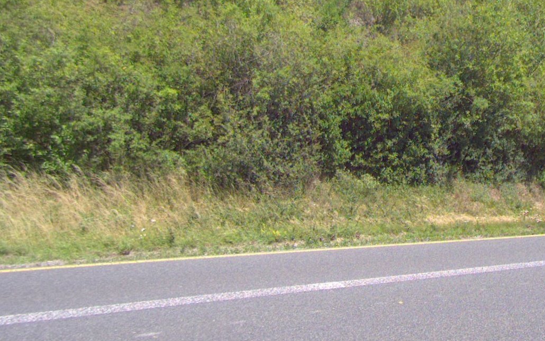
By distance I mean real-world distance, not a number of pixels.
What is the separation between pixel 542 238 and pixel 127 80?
10086mm

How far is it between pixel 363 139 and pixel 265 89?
10.3 ft

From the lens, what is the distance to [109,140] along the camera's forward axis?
11234 millimetres

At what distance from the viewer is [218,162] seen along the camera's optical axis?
13.0 meters

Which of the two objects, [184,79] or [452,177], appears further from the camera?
[452,177]

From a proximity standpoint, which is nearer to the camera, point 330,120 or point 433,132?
point 330,120

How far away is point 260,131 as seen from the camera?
43.2ft

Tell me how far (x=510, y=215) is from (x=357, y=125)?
4.83 meters

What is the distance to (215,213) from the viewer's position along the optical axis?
11.8 meters

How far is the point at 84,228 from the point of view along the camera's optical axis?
1021cm

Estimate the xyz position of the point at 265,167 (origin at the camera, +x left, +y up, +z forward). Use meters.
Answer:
(0.13, 0.07, 13.46)

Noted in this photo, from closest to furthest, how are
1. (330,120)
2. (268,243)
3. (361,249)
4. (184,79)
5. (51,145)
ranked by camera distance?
(361,249) → (268,243) → (51,145) → (184,79) → (330,120)

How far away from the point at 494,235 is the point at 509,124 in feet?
24.8

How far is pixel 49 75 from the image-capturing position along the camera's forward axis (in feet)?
38.5

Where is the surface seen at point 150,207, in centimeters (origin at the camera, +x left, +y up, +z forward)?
(259, -77, 1181)

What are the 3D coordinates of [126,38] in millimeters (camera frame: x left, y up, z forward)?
(3605, 3175, 13813)

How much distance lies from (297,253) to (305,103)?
6.25 meters

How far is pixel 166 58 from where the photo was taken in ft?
43.1

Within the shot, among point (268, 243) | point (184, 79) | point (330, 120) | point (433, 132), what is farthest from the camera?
point (433, 132)

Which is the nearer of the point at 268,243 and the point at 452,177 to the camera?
the point at 268,243

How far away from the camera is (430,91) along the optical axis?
15199mm

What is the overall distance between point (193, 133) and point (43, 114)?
3.15 m

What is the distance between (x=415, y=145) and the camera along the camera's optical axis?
15006 millimetres
